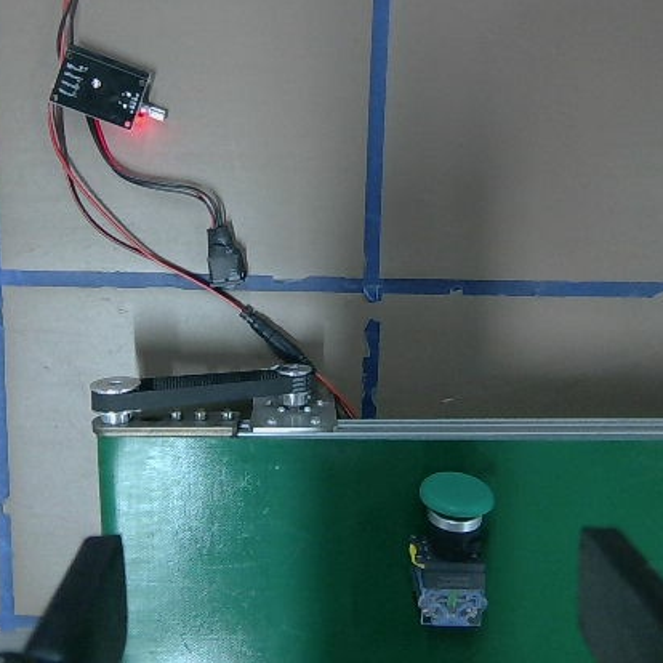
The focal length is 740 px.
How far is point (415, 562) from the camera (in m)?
0.406
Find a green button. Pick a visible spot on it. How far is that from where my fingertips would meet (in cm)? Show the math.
Where the fingertips would meet: at (345, 547), depth ≈ 16.0 cm
Green button: at (449, 494), depth ≈ 40.3 cm
Forward = object depth - fingertip depth = 40.3 - 16.0 = 24.3 cm
Right of the fingertips ≈ 7.5 cm
Down from the fingertips ≈ 5.8 cm
Total distance = sqrt(forward^2 + right^2 + down^2) = sqrt(24.3^2 + 7.5^2 + 5.8^2) = 26.1 cm
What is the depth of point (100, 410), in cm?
41.2
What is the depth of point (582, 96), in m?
0.452
